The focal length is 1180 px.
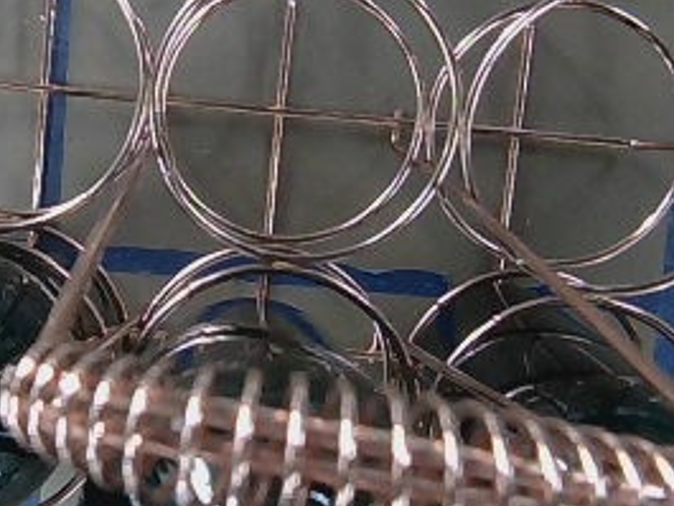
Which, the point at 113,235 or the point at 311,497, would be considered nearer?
the point at 311,497

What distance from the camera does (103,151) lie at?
43.3 cm

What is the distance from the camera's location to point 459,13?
0.439 m

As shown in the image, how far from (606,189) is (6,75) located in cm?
22.7

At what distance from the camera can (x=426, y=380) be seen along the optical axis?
1.266 feet

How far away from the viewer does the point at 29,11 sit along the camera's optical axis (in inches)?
16.73

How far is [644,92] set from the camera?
44.7cm

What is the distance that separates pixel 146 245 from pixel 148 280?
0.53 inches

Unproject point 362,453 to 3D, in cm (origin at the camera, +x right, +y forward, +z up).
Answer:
(0.3, 12.4, -2.1)

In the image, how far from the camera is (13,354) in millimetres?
268

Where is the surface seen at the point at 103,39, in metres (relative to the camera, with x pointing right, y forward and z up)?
(-0.086, 0.428, 0.079)

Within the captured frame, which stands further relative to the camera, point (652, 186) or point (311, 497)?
point (652, 186)

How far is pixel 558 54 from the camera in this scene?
0.444m

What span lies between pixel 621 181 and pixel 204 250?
0.515 feet

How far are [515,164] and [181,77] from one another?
12.7cm

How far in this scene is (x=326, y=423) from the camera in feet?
0.408

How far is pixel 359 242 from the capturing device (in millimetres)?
444

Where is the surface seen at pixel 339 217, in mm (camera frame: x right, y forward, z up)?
(1, 443, 13)

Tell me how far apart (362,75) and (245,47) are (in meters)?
0.044

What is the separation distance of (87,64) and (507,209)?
0.165 metres
